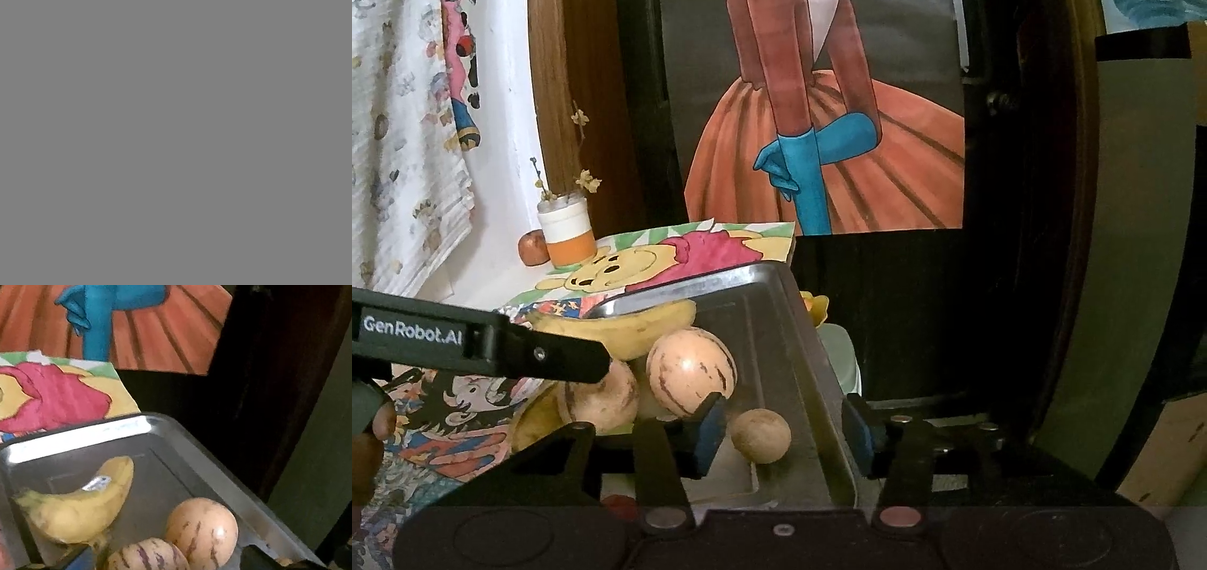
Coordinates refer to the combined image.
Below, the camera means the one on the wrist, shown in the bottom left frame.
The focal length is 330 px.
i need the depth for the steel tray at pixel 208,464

Around 315 mm.

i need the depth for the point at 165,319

Around 793 mm.

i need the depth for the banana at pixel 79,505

Around 182 mm.

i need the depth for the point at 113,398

Around 453 mm.

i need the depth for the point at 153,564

Around 164 mm.

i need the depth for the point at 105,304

Around 714 mm.

